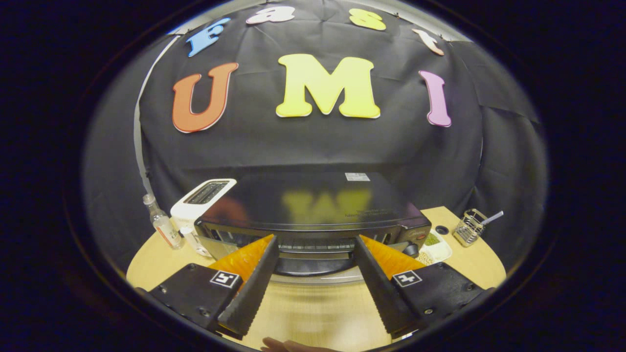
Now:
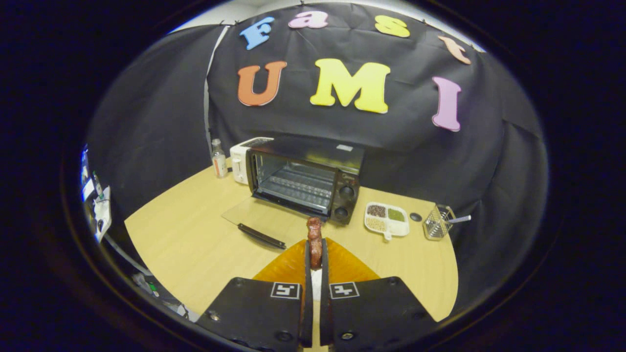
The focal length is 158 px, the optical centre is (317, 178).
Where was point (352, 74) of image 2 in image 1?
[330, 71]
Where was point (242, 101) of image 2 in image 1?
[179, 127]
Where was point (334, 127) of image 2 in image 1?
[317, 147]
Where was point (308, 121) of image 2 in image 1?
[278, 143]
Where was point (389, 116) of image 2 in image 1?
[381, 121]
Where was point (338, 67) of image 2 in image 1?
[310, 63]
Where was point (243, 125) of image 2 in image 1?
[184, 163]
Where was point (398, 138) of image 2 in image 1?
[397, 147]
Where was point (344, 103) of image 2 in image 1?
[325, 111]
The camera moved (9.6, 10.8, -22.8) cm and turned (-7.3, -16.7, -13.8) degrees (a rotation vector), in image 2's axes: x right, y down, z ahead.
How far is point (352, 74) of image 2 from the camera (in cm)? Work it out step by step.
Match in image 1: (330, 71)
Lens distortion: too large to triangulate
Depth ~ 55.1 cm
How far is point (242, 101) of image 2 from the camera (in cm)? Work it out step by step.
Match in image 1: (179, 127)
Lens distortion: too large to triangulate
Depth ~ 71.2 cm
